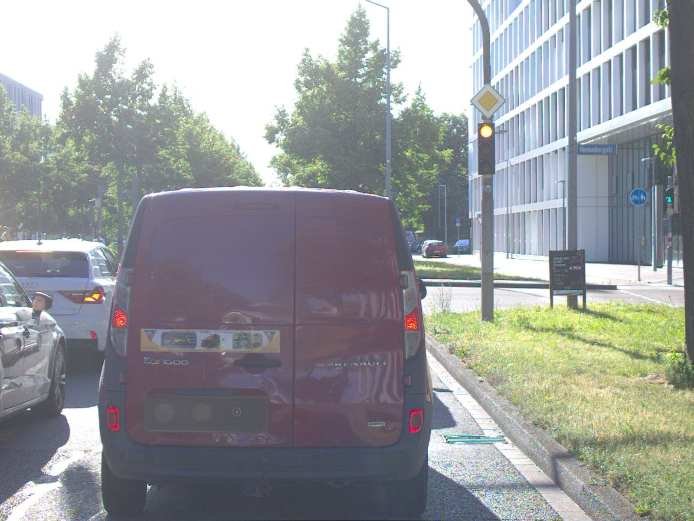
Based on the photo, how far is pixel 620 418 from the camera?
11.3 m

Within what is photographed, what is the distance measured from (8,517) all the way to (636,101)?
205ft

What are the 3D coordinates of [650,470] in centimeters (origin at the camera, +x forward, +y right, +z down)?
(895, 183, 126)

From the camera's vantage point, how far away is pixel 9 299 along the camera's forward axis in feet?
35.4

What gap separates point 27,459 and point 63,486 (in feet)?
3.38

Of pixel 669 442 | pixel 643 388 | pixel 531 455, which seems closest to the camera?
pixel 669 442

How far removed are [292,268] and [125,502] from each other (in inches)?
60.6

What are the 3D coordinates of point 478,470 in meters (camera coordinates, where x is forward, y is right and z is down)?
(9.91, 0.87, 1.39)

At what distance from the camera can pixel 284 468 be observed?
741cm

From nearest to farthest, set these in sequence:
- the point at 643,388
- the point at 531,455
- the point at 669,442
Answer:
the point at 669,442 < the point at 531,455 < the point at 643,388

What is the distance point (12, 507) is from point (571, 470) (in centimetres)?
342

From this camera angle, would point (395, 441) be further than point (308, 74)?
No

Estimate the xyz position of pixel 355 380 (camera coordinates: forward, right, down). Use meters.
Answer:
(7.50, 0.05, 0.60)

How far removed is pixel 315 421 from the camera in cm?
747

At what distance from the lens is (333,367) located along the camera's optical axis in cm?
749

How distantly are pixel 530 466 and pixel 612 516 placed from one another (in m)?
2.26

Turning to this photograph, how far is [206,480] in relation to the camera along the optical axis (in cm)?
746

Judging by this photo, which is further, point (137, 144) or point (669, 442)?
point (137, 144)

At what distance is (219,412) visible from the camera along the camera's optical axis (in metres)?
7.48

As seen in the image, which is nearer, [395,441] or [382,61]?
[395,441]

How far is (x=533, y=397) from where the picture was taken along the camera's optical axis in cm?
1293

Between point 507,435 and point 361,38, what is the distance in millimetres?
57424

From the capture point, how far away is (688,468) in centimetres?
897
